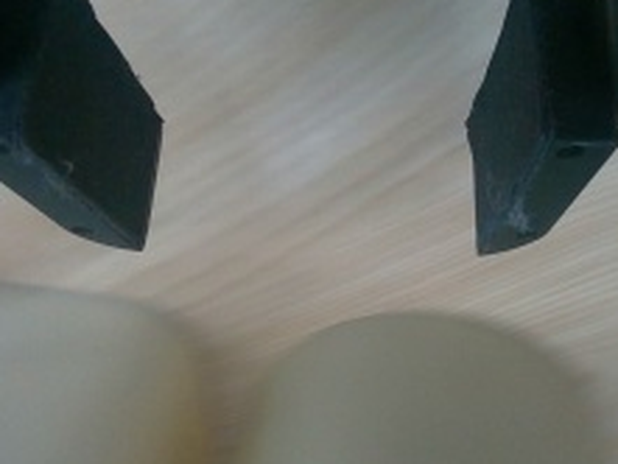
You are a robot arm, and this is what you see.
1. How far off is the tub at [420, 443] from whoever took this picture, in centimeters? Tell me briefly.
Maybe 16.2 cm.
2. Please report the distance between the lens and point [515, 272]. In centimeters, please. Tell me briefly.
Roughly 19.0 cm.
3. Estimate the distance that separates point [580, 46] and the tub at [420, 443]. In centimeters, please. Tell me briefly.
Approximately 12.1 cm.
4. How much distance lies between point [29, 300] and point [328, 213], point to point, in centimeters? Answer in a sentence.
It comes to 10.9 cm.
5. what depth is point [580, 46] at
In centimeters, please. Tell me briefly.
7.0 cm from the camera.
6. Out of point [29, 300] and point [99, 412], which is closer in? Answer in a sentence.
It looks like point [99, 412] is nearer.
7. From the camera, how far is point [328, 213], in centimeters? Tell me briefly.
Close to 18.8 cm.
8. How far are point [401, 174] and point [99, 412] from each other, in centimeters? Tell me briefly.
Roughly 11.3 cm in a straight line.
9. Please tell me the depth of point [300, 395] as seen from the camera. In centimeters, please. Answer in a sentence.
That's 19.5 cm.
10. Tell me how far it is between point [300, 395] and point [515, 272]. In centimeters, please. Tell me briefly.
7.9 cm or so.
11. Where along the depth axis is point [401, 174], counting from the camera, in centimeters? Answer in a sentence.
The depth is 17.7 cm.
